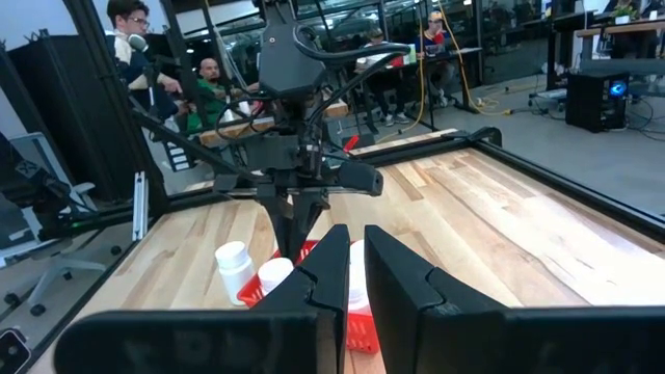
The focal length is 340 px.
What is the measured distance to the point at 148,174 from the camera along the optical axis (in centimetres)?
73.2

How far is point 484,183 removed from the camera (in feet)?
1.964

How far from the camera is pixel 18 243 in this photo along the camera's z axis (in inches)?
79.02

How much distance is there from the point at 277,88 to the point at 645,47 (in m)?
3.983

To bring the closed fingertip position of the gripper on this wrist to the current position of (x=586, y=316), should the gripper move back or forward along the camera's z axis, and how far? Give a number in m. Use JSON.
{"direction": "back", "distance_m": 0.074}

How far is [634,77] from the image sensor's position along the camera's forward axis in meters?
3.062

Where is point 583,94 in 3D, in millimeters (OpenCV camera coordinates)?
(2475, -891, 3285)

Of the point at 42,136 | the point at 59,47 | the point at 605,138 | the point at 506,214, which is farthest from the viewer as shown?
the point at 605,138

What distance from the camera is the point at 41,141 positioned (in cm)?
210.4

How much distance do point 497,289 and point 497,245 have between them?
0.085 meters

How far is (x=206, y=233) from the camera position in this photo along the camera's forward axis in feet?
2.063

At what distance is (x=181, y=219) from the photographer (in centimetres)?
72.2

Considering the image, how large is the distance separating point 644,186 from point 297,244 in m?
2.713

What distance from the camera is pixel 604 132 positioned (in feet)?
10.291

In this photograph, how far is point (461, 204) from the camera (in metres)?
0.546

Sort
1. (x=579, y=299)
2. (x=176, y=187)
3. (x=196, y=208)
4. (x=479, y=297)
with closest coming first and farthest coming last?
(x=479, y=297)
(x=579, y=299)
(x=196, y=208)
(x=176, y=187)

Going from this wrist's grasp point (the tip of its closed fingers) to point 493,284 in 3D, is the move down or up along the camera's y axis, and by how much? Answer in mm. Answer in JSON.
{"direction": "down", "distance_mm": 89}

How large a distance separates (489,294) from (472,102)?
205.60 inches

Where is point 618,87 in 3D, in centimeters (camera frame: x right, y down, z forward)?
(261.7, -88.3, 304.6)

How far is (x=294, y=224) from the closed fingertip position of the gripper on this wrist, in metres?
0.270

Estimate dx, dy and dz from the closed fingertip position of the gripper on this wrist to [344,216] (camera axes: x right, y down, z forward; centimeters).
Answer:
(1.2, 3.6, 47.5)

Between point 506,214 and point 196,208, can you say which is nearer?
point 506,214

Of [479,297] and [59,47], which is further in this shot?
[59,47]

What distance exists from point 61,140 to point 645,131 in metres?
5.216

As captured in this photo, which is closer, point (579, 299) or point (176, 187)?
point (579, 299)

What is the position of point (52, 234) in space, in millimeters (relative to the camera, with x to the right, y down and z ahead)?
(-632, 112, 761)

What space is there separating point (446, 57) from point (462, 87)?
0.624m
